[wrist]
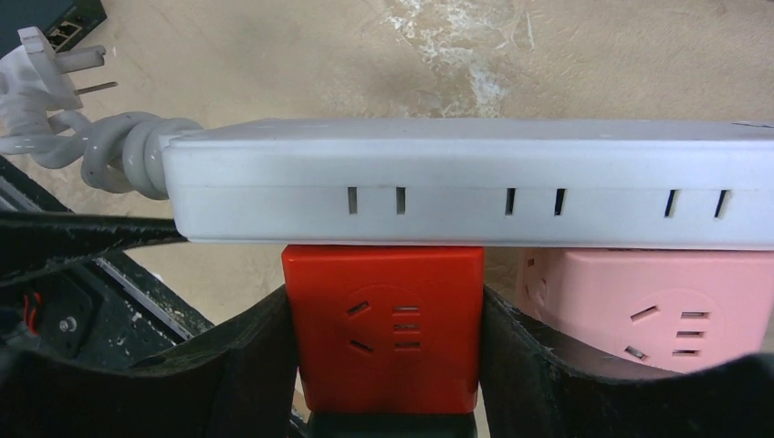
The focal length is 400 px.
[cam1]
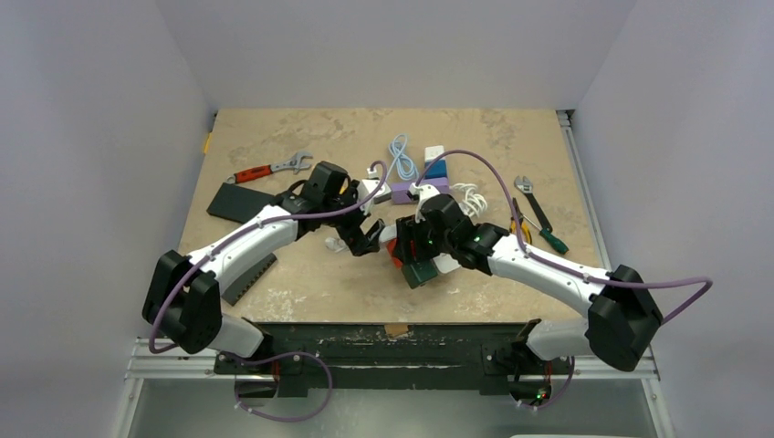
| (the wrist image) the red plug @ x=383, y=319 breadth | 56 millimetres |
